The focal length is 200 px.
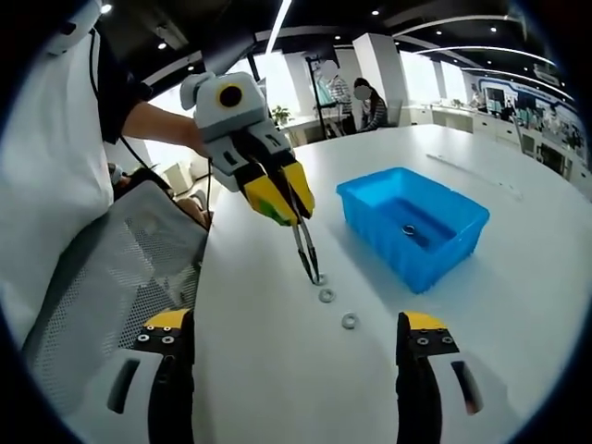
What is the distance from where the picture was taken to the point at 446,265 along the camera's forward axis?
0.138 m

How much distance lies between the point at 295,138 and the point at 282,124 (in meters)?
0.337

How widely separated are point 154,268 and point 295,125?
233.5 centimetres

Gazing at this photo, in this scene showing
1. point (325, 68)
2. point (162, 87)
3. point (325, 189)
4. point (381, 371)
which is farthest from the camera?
point (162, 87)

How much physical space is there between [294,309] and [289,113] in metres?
3.391

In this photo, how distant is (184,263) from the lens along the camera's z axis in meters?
0.270

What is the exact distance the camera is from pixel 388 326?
134mm

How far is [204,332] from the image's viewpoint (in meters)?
0.166

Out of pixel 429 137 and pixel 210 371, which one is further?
pixel 429 137

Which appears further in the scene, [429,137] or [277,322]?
[429,137]

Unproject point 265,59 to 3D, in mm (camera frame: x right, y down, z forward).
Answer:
(-664, -3549, 2984)

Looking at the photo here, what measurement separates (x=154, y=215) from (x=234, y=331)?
0.235 m

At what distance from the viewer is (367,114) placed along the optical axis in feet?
6.466

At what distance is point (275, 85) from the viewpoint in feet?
10.814

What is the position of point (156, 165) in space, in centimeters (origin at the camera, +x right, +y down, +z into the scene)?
(-318.0, -139.6, 343.5)

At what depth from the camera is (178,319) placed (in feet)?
0.281

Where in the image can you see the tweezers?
(303, 242)

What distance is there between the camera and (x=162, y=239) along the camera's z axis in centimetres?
25.9
